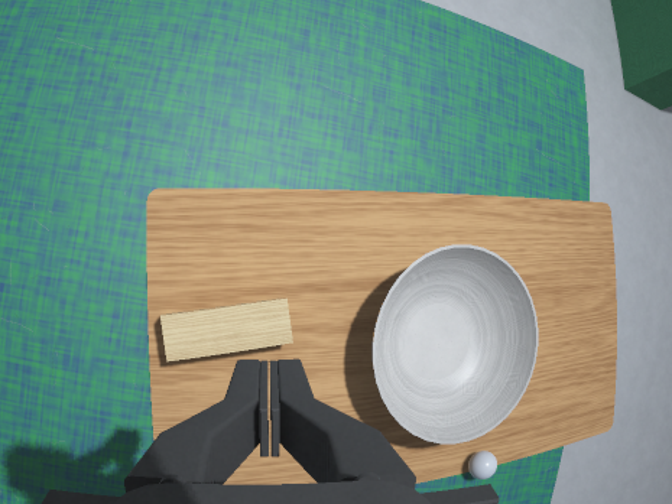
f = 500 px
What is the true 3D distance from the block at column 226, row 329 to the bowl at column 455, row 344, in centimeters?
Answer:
24.7
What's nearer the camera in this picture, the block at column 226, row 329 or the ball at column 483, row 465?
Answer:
block
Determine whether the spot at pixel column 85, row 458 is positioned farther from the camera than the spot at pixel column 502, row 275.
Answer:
No.
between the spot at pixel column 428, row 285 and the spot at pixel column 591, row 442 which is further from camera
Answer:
spot at pixel column 591, row 442
